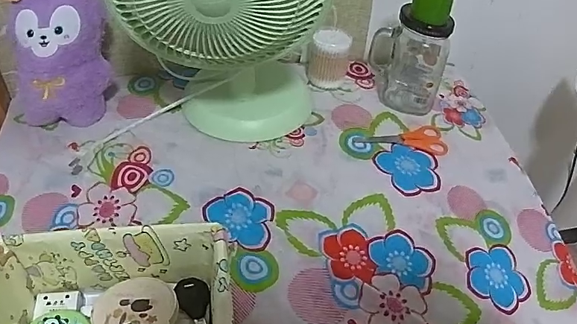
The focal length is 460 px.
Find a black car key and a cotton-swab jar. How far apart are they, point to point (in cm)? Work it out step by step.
Black car key: pixel (192, 300), depth ≈ 38.1 cm
Cotton-swab jar: pixel (329, 58), depth ≈ 57.9 cm
Gap across the image ≈ 33.2 cm
Depth gap = 57.9 - 38.1 = 19.8 cm
Total distance = √(gap across the image² + depth gap²) = √(33.2² + 19.8²) = 38.7 cm
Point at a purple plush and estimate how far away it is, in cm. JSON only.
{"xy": [60, 44], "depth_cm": 50.8}
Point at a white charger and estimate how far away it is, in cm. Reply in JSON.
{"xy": [57, 300], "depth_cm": 39.7}
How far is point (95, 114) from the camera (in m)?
0.585
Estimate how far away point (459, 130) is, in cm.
56.1
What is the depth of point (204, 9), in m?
0.371
